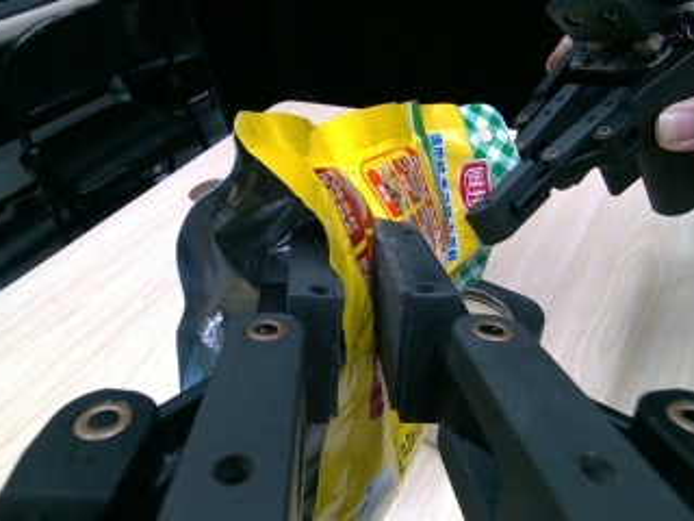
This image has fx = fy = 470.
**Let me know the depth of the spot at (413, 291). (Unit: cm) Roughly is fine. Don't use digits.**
Eight centimetres

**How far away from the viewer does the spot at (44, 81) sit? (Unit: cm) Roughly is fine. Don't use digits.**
Ninety-five centimetres

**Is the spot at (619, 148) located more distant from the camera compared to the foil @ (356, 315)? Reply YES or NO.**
YES

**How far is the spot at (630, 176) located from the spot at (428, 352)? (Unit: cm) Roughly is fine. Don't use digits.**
Twenty-two centimetres

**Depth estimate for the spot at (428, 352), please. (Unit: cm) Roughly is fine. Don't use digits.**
Eight centimetres

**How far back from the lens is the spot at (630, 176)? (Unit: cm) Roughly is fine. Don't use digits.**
Twenty-five centimetres

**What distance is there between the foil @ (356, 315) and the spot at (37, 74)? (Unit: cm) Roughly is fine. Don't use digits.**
One hundred thirteen centimetres

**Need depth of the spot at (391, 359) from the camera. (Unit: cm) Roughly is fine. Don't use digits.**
Nine centimetres

